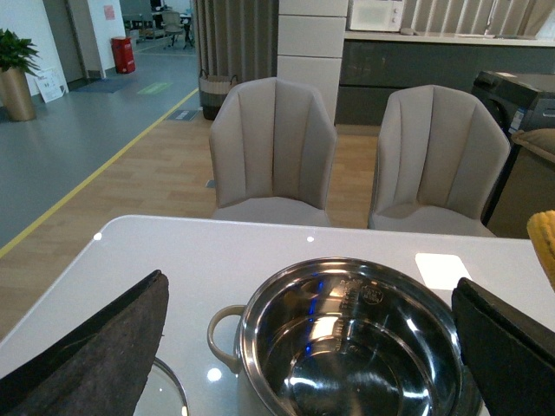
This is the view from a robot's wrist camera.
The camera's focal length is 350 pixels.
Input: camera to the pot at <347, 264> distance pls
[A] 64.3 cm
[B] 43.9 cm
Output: [B] 43.9 cm
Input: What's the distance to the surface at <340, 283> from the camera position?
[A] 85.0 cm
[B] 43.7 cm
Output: [B] 43.7 cm
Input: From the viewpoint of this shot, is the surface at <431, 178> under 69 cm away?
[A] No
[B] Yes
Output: [A] No
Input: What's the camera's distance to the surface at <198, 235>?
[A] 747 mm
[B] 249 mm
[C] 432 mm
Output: [A] 747 mm
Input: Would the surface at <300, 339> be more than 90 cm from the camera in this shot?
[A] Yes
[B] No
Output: [B] No
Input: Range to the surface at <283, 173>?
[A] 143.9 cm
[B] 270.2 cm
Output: [A] 143.9 cm
